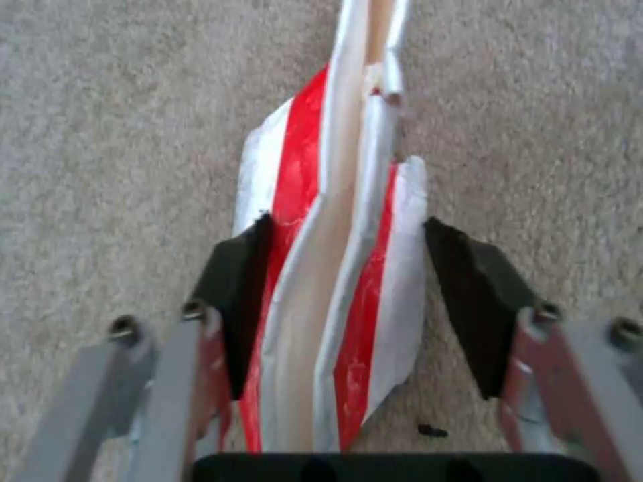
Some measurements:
<question>Let me know the depth of the spot at pixel (x=42, y=141). I need it in meters. Roughly is fine.</question>
<answer>0.17 meters.</answer>
<question>Let me know the depth of the spot at pixel (x=576, y=111). I need it in meters. Roughly is fine.</question>
<answer>0.16 meters.</answer>
<question>Let me know the depth of the spot at pixel (x=298, y=77). I need it in meters. Roughly is fine.</question>
<answer>0.17 meters.</answer>
<question>Let me know the depth of the spot at pixel (x=566, y=39). I need it in meters. Roughly is fine.</question>
<answer>0.17 meters.</answer>
<question>Let me know the depth of the spot at pixel (x=272, y=214). I need it in meters. Roughly is fine.</question>
<answer>0.13 meters.</answer>
<question>Let me know the depth of the spot at pixel (x=280, y=58). I need it in meters. Roughly is fine.</question>
<answer>0.17 meters.</answer>
